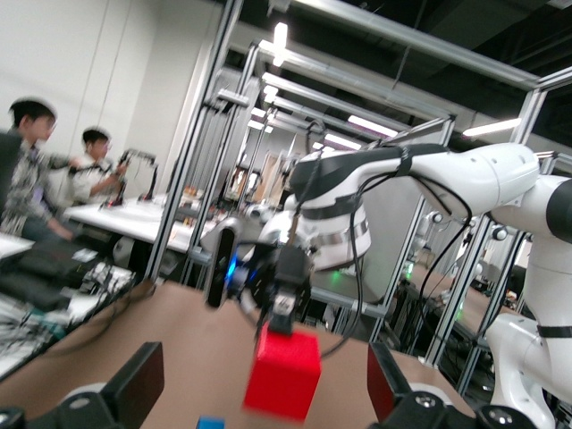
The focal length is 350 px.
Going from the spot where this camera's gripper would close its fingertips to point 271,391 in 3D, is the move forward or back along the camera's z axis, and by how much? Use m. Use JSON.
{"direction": "forward", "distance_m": 0.197}

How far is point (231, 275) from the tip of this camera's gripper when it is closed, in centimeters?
31.3

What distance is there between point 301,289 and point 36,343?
705 mm

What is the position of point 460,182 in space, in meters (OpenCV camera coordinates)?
(0.265, -0.055, 0.531)

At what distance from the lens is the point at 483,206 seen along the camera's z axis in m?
0.547

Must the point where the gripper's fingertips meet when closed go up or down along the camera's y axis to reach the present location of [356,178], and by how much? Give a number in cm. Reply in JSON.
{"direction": "up", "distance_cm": 12.3}

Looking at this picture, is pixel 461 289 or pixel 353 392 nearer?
pixel 353 392

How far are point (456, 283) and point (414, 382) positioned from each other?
517 mm

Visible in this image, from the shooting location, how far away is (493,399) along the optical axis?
0.771m

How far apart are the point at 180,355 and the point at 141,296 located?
0.349 m

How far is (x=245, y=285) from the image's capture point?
18.42 inches

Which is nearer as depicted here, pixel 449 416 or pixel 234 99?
pixel 449 416

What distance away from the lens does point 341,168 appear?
518 mm

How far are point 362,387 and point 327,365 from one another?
0.124 m

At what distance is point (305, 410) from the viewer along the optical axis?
367 mm

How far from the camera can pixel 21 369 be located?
0.691 m

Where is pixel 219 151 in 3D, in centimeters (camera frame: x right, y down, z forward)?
(-37.7, -36.3, 188.2)

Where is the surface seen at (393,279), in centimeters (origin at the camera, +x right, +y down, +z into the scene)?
(63.1, 36.7, 208.3)

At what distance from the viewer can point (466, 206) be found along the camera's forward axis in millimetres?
536

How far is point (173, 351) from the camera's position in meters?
0.914

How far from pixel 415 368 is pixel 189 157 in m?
1.166

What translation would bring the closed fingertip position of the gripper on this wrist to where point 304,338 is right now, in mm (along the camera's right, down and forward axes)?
(29, 82, 252)

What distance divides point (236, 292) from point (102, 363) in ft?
1.718

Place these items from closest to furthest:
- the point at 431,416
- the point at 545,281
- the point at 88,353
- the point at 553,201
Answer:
the point at 431,416, the point at 553,201, the point at 545,281, the point at 88,353

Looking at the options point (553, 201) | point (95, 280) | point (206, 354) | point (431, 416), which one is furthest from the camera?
point (95, 280)

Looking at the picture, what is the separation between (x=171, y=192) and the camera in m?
1.297
